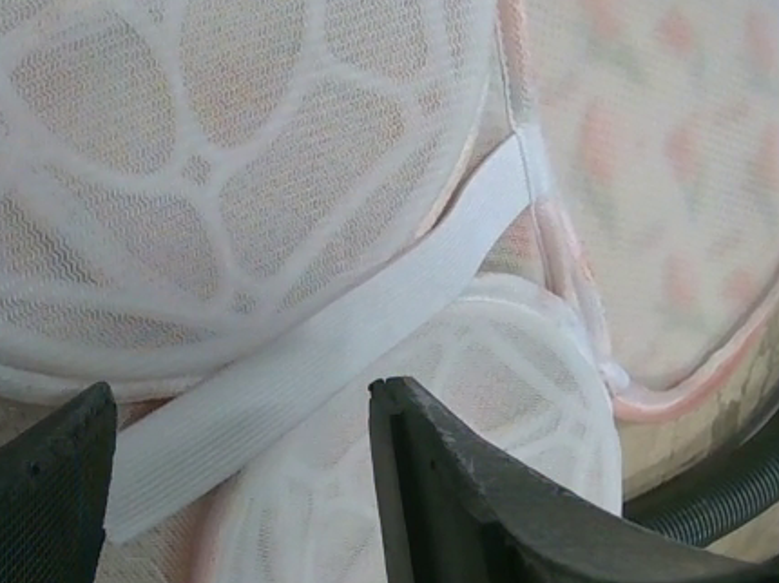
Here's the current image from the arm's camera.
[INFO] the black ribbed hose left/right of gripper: Right
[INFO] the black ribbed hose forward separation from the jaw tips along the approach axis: 5 cm
